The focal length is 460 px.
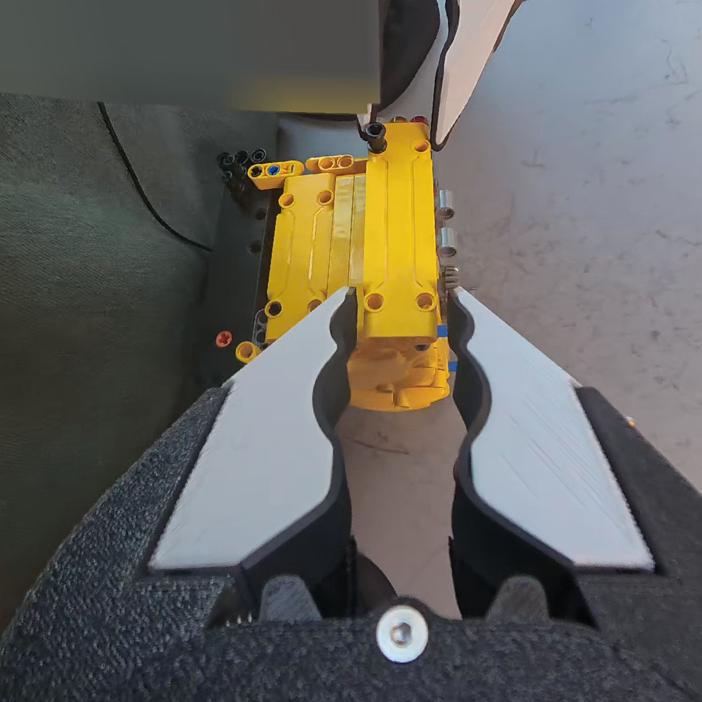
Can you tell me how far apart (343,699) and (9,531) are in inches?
6.44

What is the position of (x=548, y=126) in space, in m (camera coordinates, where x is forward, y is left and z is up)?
(0.255, -0.120, 0.135)

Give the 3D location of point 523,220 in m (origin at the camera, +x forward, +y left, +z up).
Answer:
(0.242, -0.099, 0.074)

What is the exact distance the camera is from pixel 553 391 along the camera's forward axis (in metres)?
0.089

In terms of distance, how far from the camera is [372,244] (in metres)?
0.153

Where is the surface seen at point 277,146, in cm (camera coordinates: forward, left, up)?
(31.1, 4.5, 13.8)

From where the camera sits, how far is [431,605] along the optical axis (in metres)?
0.202

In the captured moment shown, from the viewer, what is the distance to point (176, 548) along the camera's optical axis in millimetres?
69

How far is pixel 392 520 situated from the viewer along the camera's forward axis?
218 millimetres

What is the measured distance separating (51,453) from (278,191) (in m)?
0.129

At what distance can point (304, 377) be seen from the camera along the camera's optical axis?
0.323 feet

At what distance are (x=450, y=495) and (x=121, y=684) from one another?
0.590 feet

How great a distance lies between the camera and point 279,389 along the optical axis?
0.096 m

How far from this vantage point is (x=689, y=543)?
6.0 centimetres

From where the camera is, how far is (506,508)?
0.224 feet
